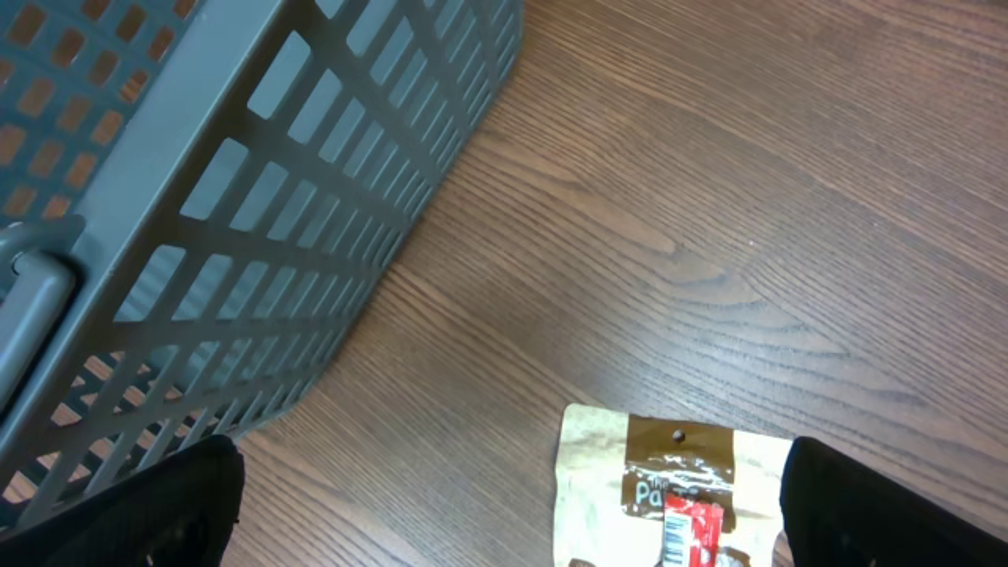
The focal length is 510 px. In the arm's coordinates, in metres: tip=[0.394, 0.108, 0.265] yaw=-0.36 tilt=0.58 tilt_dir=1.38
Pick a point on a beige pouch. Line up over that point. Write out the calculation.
Beige pouch: at (632, 457)
Going straight down, the gripper lands at: (546, 374)
Offset right in the picture ~ 0.057 m
Offset up in the picture ~ -0.053 m
Picture right, in the arm's axes = (cos(yaw), sin(yaw)) = (cos(-0.36), sin(-0.36)) = (0.936, -0.352)
Picture up, in the arm's axes = (-sin(yaw), cos(yaw)) = (0.352, 0.936)
Move = offset right * picture right + offset up * picture up = 0.057 * (0.936, -0.352) + (-0.053) * (0.352, 0.936) = (0.035, -0.070) m
Target = tip + move = (0.394, 0.108) + (0.035, -0.070) = (0.429, 0.038) m
Distance to move = sqrt(0.035**2 + (-0.070)**2) = 0.078 m
Lined up to begin with (within 0.02 m)? 0.078 >= 0.02, so no
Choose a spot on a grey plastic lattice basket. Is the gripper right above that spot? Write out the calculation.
Grey plastic lattice basket: at (237, 133)
Going straight down, the gripper lands at: (546, 374)
Offset right in the picture ~ -0.079 m
Offset up in the picture ~ 0.081 m
Picture right, in the arm's axes = (cos(yaw), sin(yaw)) = (cos(-0.36), sin(-0.36)) = (0.936, -0.352)
Picture up, in the arm's axes = (-sin(yaw), cos(yaw)) = (0.352, 0.936)
Move = offset right * picture right + offset up * picture up = -0.079 * (0.936, -0.352) + 0.081 * (0.352, 0.936) = (-0.045, 0.104) m
Target = tip + move = (0.394, 0.108) + (-0.045, 0.104) = (0.349, 0.212) m
Distance to move = sqrt((-0.045)**2 + 0.104**2) = 0.113 m
Lined up (within 0.02 m)? 0.113 >= 0.02, so no
